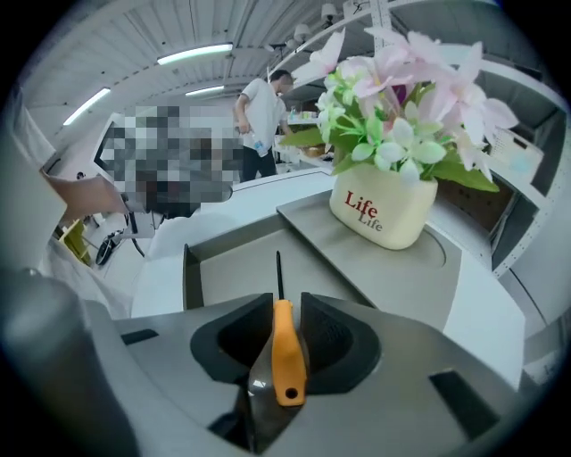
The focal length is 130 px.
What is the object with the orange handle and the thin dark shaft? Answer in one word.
Screwdriver
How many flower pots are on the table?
Just one.
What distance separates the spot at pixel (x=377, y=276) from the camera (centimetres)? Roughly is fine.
11
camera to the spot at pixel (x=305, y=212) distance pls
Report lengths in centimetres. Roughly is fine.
19
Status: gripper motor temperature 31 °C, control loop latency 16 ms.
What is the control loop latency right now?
The control loop latency is 16 ms.
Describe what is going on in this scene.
A gripper is holding an orange-handled tool above a grey tray on a white table, next to a cream pot of pink and white flowers. In the background, a person in a white shirt stands in a room with long ceiling lights and shelves. Part of the left side is pixelated.
